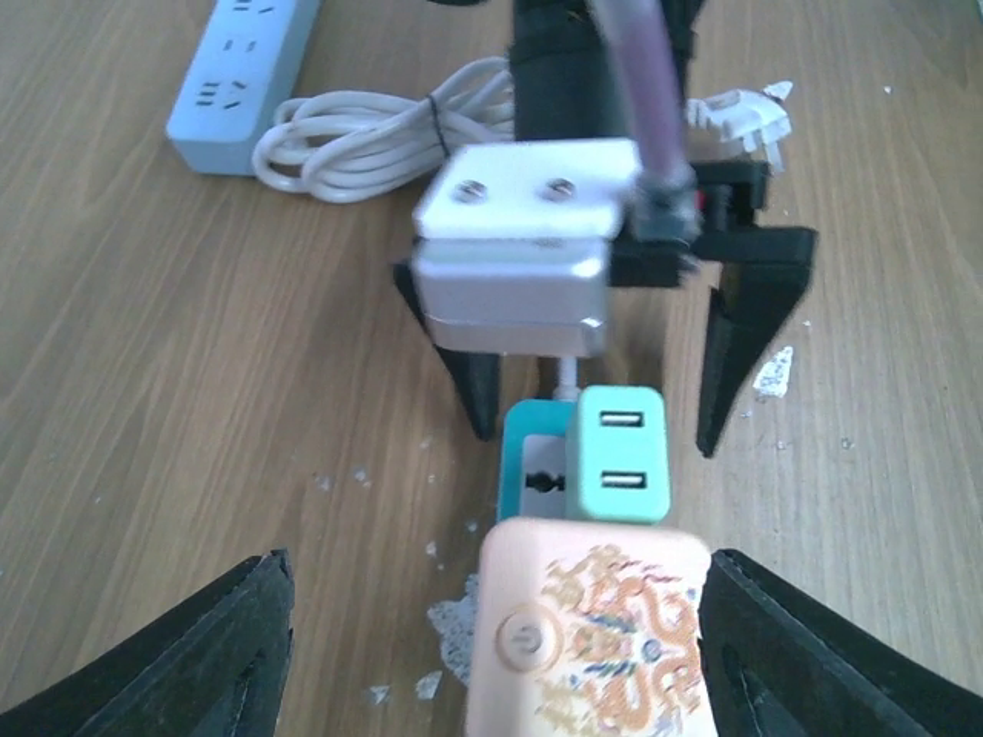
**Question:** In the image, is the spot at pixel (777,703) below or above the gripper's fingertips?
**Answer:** Below

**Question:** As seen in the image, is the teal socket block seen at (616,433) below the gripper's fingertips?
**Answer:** No

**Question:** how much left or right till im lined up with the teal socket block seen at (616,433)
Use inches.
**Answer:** 1.4 in to the right

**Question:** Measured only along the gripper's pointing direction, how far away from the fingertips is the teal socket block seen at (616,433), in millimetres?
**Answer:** Roughly 78 mm

